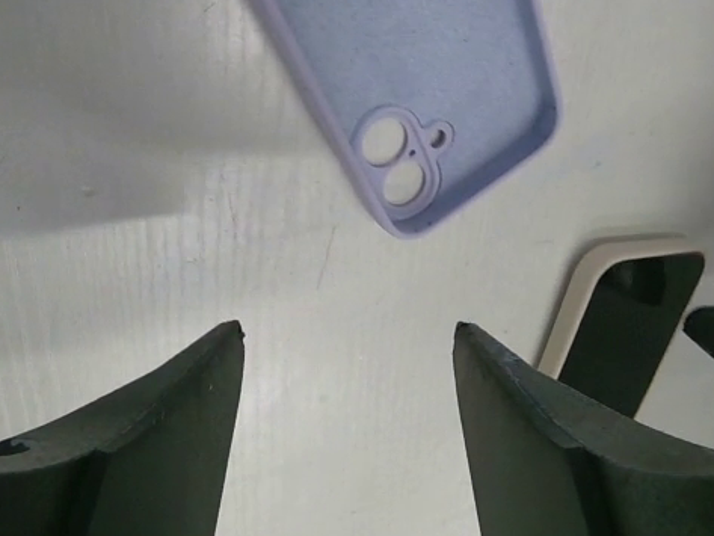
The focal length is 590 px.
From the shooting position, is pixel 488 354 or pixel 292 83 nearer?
pixel 488 354

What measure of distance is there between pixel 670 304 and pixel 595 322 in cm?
4.8

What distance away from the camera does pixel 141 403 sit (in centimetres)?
9.2

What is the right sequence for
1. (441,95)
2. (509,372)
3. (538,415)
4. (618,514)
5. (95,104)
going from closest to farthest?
1. (618,514)
2. (538,415)
3. (509,372)
4. (95,104)
5. (441,95)

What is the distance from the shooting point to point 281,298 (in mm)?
204

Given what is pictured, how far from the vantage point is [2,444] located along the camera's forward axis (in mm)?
77

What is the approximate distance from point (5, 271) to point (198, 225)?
0.176 ft

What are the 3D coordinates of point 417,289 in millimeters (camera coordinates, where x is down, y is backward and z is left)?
(8, -228, -23)

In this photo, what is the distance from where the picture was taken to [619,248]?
256 mm

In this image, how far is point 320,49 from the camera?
0.550 ft

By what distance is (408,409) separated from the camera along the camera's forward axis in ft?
0.852

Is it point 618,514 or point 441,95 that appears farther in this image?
point 441,95

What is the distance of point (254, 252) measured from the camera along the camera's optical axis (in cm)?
19.1

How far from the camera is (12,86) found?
0.466 feet

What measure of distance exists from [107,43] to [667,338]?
28.3cm

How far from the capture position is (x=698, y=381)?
14.07 inches

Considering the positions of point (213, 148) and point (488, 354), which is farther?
point (213, 148)

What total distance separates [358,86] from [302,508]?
183mm

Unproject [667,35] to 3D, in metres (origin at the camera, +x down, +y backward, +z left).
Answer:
(-0.087, -0.219, -0.116)

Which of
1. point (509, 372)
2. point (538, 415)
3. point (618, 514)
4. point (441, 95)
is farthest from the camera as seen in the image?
point (441, 95)

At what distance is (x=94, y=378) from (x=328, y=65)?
12.2 cm

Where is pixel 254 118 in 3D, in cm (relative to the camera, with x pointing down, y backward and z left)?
(-4.3, -17.0, 3.0)

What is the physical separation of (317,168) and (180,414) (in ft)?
0.351
